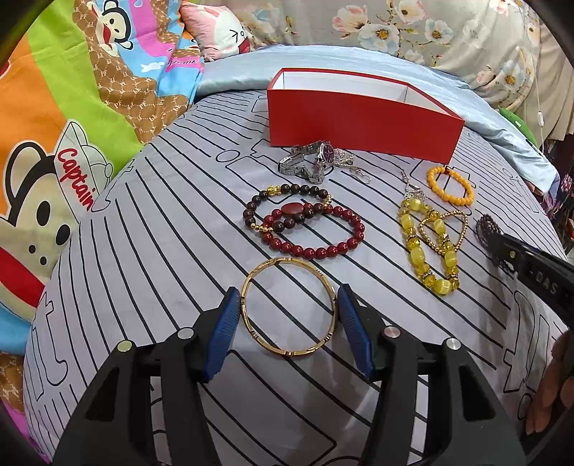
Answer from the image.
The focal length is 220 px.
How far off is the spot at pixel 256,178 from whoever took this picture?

It's about 19.3 centimetres away.

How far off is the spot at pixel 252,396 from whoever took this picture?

It's about 8.8 centimetres away.

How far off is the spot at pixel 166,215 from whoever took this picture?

It's about 16.6 centimetres away.

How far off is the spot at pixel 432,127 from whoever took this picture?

It's about 18.4 centimetres away.

